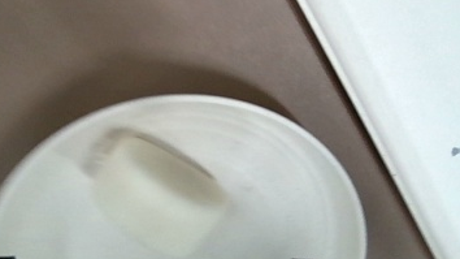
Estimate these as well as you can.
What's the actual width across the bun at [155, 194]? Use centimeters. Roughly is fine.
~7 cm

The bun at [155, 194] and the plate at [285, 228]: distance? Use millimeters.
~77 mm

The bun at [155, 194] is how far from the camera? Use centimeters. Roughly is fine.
~26 cm

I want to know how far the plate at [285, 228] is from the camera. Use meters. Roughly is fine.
~0.28 m

